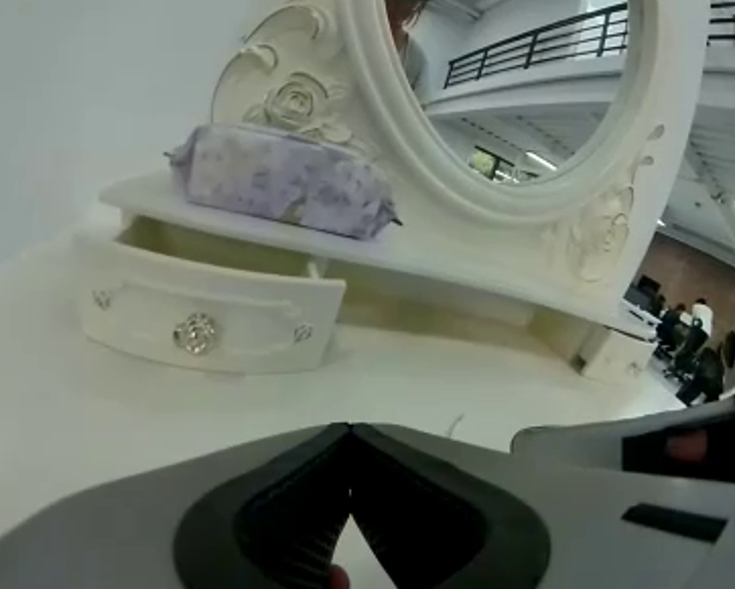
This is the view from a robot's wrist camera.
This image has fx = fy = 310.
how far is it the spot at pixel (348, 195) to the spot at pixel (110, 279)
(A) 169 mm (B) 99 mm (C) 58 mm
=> A
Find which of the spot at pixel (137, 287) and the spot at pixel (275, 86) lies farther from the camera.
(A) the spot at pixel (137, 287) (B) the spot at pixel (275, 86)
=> B
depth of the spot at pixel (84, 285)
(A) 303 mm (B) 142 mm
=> B
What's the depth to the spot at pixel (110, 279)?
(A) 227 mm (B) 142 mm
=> B
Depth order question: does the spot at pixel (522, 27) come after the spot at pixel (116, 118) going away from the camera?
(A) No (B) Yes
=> B
